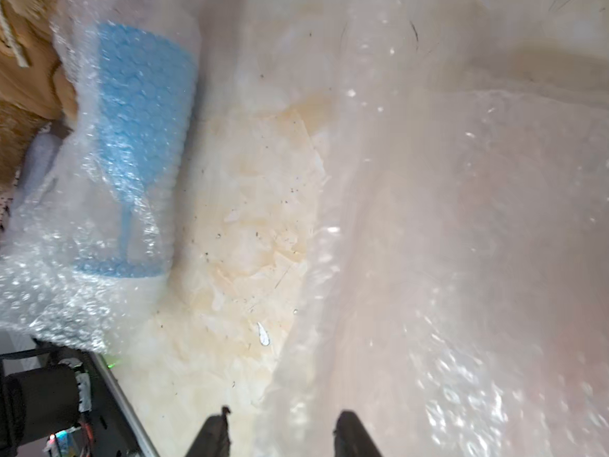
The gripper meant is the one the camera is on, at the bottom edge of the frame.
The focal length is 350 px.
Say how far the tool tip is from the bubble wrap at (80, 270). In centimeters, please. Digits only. 21.4
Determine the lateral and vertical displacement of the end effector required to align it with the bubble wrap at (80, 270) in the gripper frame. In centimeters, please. left 14.3, then down 4.0
